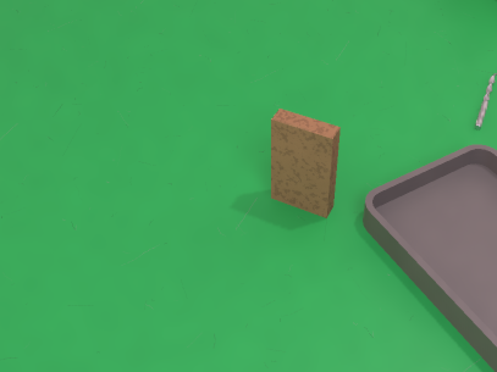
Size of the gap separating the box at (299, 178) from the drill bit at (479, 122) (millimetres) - 135 mm
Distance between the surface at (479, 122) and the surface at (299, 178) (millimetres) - 161 mm
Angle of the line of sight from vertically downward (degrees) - 44°
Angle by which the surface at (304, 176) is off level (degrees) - 90°
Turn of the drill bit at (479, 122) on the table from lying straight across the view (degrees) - 66°
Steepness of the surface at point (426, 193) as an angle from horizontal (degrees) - 1°
